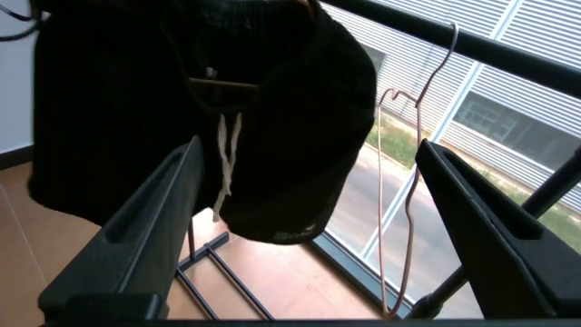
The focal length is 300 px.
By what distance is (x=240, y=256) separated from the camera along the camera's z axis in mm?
1300

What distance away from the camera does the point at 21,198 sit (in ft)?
4.512

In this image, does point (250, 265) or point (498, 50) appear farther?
point (250, 265)

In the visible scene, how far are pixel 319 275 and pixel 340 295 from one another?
12.1 cm

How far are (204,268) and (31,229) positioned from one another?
798mm

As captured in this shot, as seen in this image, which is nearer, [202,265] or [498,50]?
[498,50]

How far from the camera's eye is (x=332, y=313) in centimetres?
117.3

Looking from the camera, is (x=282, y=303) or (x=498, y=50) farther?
(x=282, y=303)

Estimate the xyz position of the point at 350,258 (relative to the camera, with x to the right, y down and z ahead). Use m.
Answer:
(0.295, 0.437, 1.354)

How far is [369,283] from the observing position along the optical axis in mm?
1270

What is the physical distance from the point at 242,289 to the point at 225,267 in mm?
121

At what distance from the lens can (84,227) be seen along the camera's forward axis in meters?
1.318

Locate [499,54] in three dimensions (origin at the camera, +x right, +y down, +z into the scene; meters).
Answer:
(0.187, -0.096, 0.253)

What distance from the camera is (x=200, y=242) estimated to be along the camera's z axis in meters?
1.327

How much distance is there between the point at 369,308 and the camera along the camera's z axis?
1.210 m

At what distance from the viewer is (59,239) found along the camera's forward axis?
1260mm

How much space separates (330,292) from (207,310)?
0.507 m

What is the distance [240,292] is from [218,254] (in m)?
0.198

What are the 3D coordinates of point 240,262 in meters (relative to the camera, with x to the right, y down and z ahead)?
(-0.208, 0.429, 1.282)

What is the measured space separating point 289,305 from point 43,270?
1001 mm

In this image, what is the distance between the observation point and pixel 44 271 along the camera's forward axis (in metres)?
1.160
